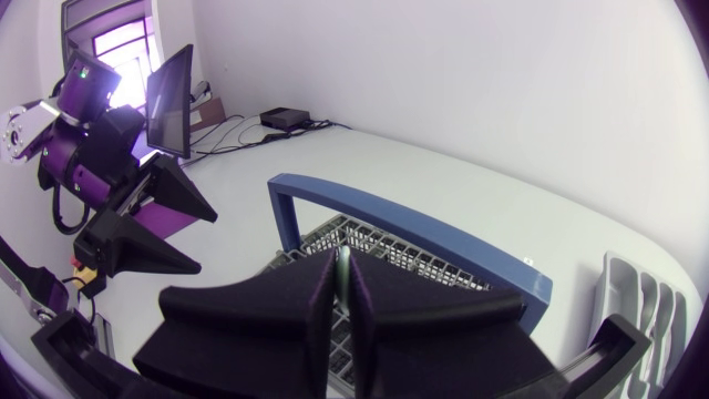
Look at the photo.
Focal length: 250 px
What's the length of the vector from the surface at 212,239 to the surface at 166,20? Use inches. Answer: Close to 97.8 inches.
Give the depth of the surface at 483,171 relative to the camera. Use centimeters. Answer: 57.0 centimeters or so.
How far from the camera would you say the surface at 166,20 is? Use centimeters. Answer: Its depth is about 155.6 centimeters.
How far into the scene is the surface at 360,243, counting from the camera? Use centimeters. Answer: Approximately 23.5 centimeters.
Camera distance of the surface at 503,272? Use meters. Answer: Its depth is about 0.098 meters.
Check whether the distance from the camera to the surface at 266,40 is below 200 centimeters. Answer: Yes.
